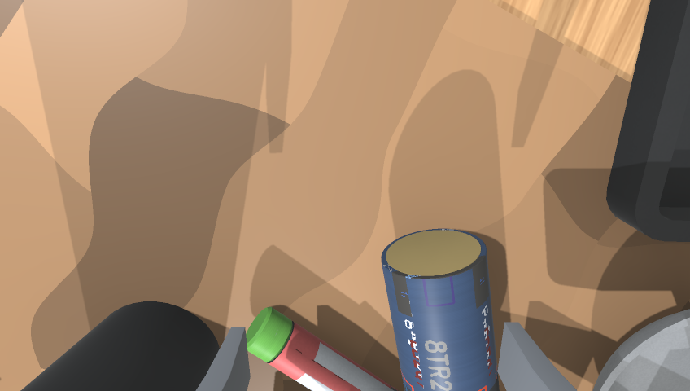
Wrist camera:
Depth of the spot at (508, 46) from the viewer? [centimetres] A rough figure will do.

around 13 centimetres

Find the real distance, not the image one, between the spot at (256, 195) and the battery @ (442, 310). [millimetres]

around 71 millimetres

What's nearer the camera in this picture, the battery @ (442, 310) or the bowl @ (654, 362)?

the battery

